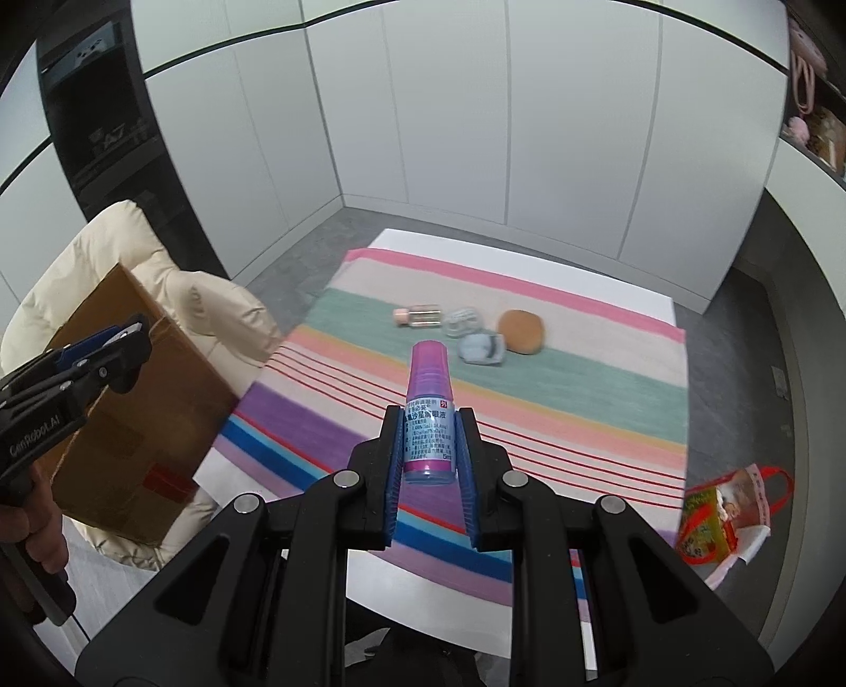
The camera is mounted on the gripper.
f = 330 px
**Tell me which of the pink cap at pixel [430, 368] and the purple tube sits nearer to the lens. Use a full sentence.**
Out of the pink cap at pixel [430, 368] and the purple tube, closest to the camera is the purple tube.

**Width of the purple tube please. Use a full sentence.**
The breadth of the purple tube is about 1.7 cm.

**How wide is the pink cap at pixel [430, 368], so I know how far to open the claw? Use a full sentence.**
Measured across, the pink cap at pixel [430, 368] comes to 1.5 cm.

**How distant is the purple tube at pixel [430, 423] from the pink cap at pixel [430, 368]? Use a full sentence.**
distance from the pink cap at pixel [430, 368] to the purple tube at pixel [430, 423] is roughly 2.7 cm

